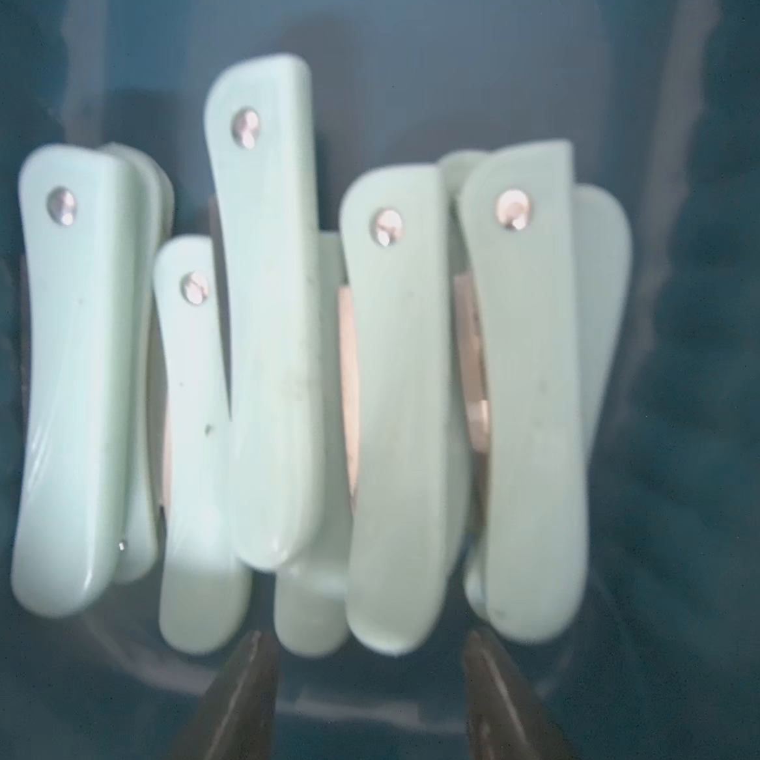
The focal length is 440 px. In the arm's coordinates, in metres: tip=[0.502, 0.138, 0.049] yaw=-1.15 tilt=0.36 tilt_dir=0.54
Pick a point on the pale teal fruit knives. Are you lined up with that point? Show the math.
Pale teal fruit knives: pixel (276, 324)
Going straight down, the gripper lands at: (371, 643)
Offset right in the image ≈ -0.020 m
Offset up in the image ≈ 0.064 m
Image right, in the arm's axes = (cos(yaw), sin(yaw)) = (cos(-1.15), sin(-1.15)) = (0.408, -0.913)
Image up, in the arm's axes = (-sin(yaw), cos(yaw)) = (0.913, 0.408)
Move = offset right × image right + offset up × image up = -0.020 × (0.408, -0.913) + 0.064 × (0.913, 0.408) = (0.050, 0.044) m
Target = tip + move = (0.502, 0.138) + (0.050, 0.044) = (0.552, 0.182) m
Distance to move = √(0.050² + 0.044²) = 0.067 m
Lined up (within 0.02 m)? 0.067 ≥ 0.02, so no
